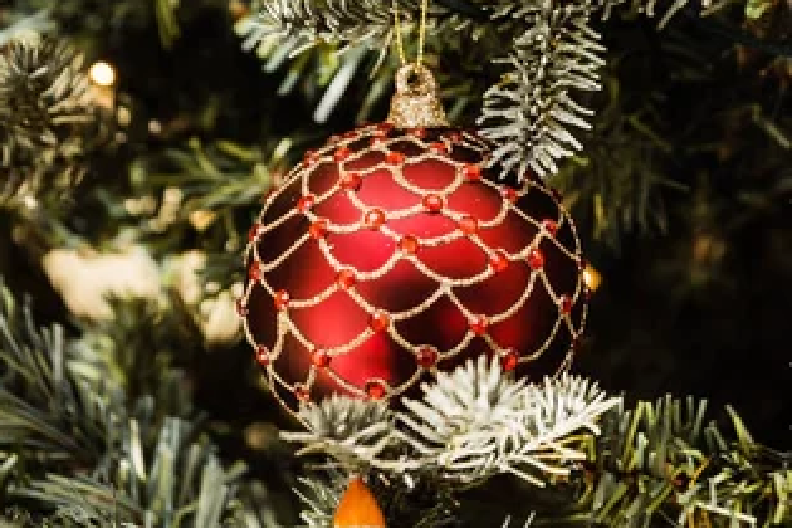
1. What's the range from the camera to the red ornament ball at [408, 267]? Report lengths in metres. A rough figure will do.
From the viewpoint of this photo, the red ornament ball at [408, 267] is 0.54 metres away.
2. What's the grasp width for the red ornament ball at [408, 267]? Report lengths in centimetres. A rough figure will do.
The red ornament ball at [408, 267] is approximately 8 centimetres in width.
